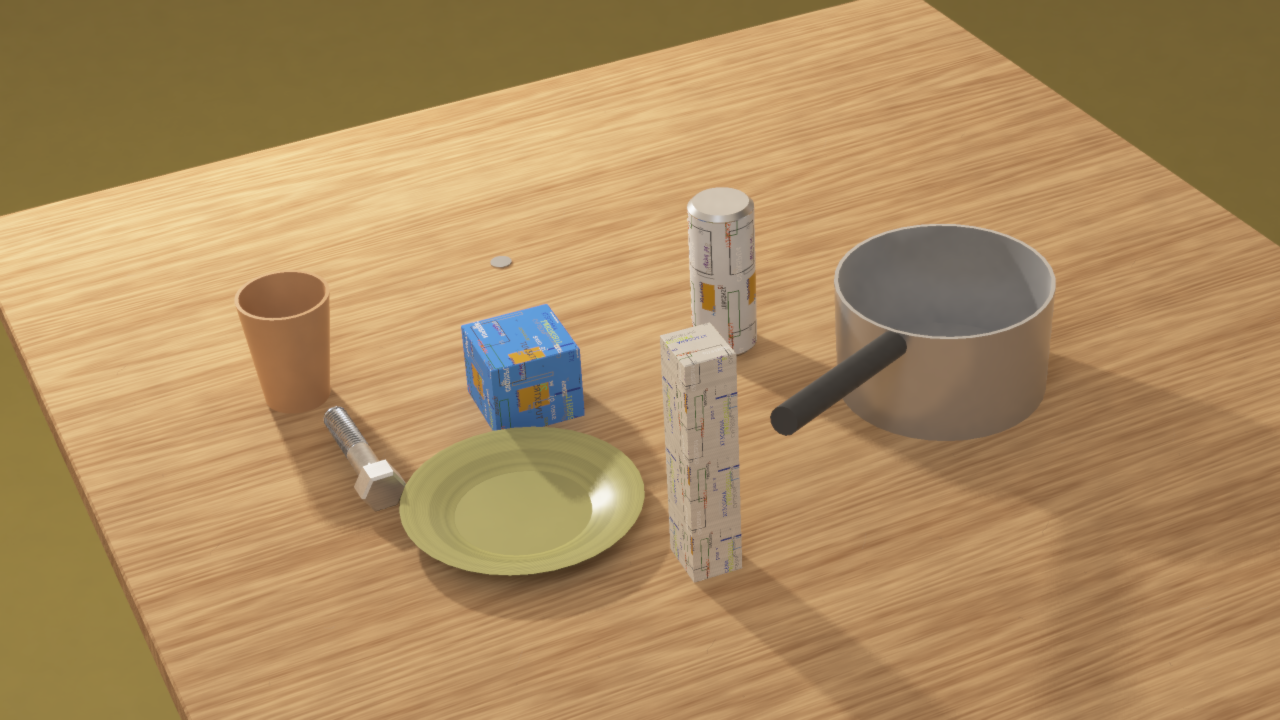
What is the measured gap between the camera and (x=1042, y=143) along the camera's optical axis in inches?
83.64

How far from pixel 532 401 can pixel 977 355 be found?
344 millimetres

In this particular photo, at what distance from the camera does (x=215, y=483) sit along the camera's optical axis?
5.694ft

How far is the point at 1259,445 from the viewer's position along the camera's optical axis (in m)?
1.71

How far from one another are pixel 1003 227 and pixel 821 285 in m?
0.19

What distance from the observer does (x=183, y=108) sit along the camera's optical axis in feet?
13.48

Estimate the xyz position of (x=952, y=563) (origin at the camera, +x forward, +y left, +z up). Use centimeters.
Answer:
(161.3, -22.2, -14.5)

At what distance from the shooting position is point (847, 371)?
5.341ft

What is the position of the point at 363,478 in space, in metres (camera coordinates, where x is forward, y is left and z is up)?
(1.687, 0.206, -0.088)

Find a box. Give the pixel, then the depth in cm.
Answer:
(702,450), 154.8 cm

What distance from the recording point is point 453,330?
190.1 centimetres

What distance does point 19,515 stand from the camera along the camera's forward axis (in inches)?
122.07

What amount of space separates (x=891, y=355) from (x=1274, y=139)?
7.700 feet

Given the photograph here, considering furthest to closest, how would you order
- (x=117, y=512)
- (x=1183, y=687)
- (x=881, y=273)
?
(x=881, y=273), (x=117, y=512), (x=1183, y=687)

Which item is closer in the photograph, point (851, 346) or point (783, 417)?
point (783, 417)

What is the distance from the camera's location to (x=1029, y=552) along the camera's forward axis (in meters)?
1.62

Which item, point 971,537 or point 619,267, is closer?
point 971,537

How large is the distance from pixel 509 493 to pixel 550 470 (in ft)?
0.13
